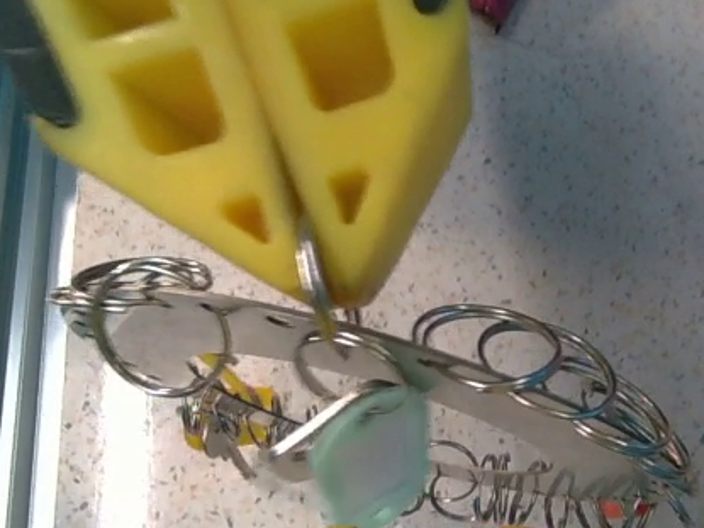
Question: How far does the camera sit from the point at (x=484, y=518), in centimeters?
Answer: About 24.1 centimeters

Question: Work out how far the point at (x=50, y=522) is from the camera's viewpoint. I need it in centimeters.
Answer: About 25.5 centimeters

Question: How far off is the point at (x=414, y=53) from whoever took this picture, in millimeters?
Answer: About 76 millimeters

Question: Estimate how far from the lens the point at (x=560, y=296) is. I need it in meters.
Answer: About 0.281 meters

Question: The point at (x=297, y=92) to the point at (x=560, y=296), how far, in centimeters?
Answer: About 22.8 centimeters

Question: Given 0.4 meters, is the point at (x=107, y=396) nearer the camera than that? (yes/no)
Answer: Yes

